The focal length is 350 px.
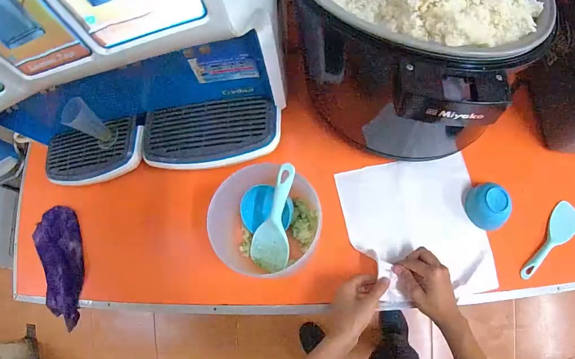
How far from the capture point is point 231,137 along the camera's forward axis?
0.601 meters

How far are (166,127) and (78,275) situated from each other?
0.381 meters

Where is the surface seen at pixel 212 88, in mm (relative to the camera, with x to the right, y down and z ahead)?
(-136, -165, 597)

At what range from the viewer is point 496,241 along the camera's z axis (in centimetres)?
78.0

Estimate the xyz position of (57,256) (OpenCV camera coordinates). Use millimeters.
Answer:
(-537, 149, 658)

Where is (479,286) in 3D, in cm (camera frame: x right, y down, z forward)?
(34.0, 18.2, 52.5)

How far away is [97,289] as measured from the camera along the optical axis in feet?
2.030

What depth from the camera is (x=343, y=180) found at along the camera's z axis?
62.3 cm

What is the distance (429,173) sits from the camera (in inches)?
23.44

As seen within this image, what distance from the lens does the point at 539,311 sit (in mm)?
1171

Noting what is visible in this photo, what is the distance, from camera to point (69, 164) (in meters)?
0.634

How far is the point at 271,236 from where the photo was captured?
1.797 ft

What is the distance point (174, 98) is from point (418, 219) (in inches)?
19.38

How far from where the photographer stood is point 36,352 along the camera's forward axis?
1506 millimetres
